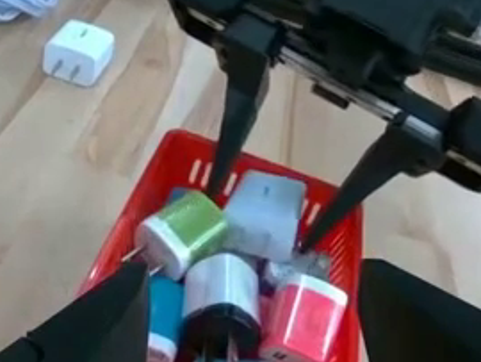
From the lens, the white plug at column 79, row 49 is about 41.8 cm away.
The real width of the white plug at column 79, row 49 is roughly 4.4 cm.
From where the picture was taken, the pink-and-white power adapter at column 309, row 304 is about 24.7 cm away.
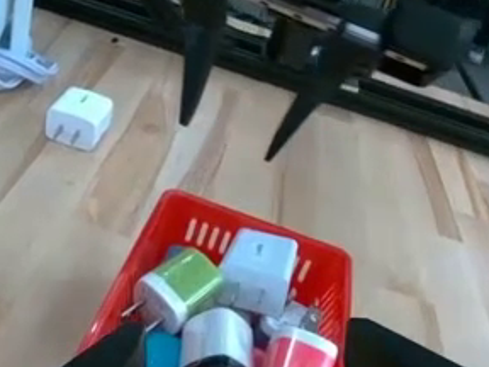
From the lens, the pink-and-white power adapter at column 301, row 354 is about 24.6 cm away.
From where the picture was taken, the white plug at column 78, row 114 is about 41.5 cm away.
